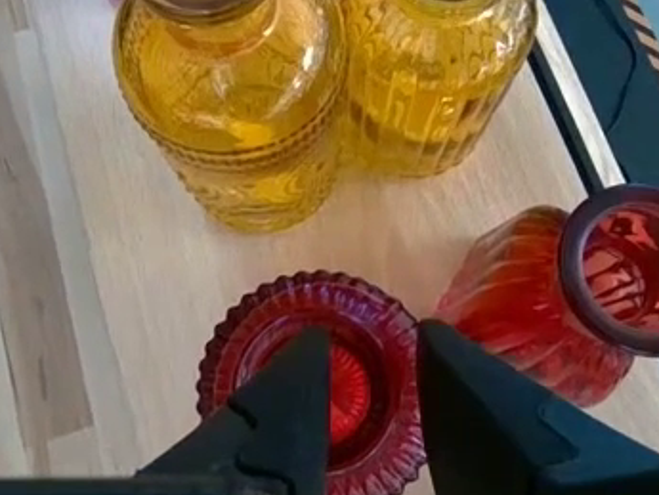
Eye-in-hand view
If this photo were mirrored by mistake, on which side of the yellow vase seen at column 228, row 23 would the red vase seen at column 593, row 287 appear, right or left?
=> Left
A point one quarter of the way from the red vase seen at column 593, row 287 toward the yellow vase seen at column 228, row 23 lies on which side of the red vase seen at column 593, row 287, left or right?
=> Left
